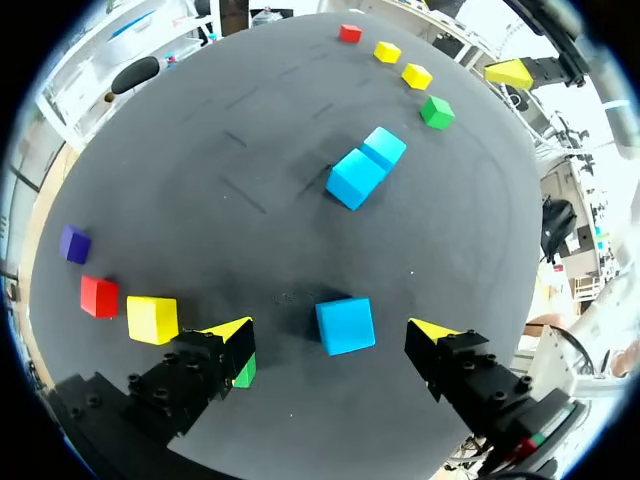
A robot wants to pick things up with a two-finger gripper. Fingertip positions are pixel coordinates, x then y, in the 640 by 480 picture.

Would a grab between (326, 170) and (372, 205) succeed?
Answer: Yes

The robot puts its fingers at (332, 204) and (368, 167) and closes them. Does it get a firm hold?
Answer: Yes

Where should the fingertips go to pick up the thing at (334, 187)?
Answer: [[326, 164], [377, 205]]

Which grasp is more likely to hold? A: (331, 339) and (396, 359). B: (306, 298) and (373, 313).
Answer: B

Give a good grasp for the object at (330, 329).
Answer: [[302, 329], [375, 314]]

